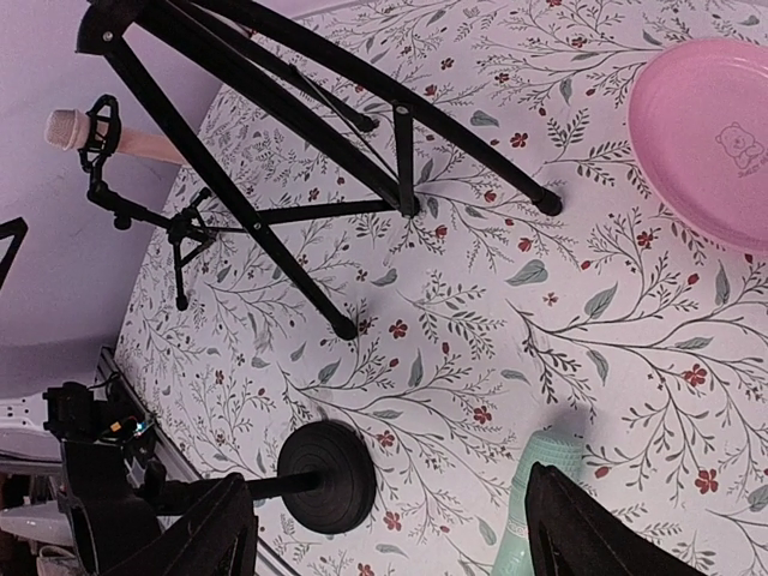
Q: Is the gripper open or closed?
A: It is open.
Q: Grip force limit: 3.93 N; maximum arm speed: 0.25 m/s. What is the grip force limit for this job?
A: 3.93 N
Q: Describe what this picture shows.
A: A table covered in a floral cloth holds a pink round dish, a pale green cylindrical object, black tripods and a microphone on a stand, with dark gripper fingers at the bottom edge.
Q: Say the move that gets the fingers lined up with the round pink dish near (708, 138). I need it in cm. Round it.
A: 26 to the right, 9 up
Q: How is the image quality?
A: The image is somewhat grainy, but most of the scene is clear enough to make out.
